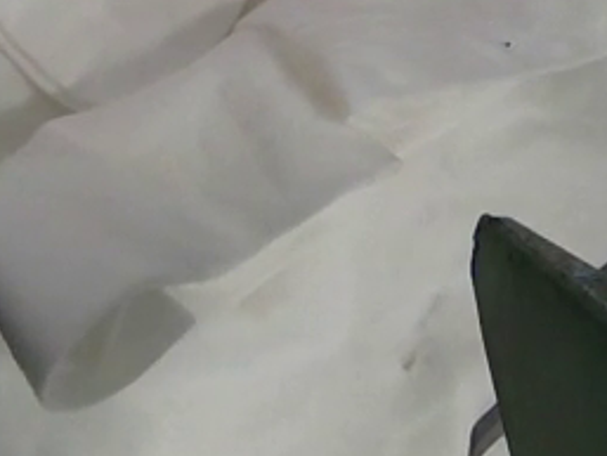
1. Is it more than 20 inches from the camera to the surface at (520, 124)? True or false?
false
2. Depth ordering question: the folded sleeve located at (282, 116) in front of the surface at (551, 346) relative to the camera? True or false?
false
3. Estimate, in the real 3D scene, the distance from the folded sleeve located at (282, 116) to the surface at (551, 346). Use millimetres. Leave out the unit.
96
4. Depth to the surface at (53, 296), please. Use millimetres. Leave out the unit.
145
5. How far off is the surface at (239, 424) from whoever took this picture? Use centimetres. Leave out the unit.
22.1
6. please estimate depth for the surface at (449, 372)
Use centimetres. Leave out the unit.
27.8
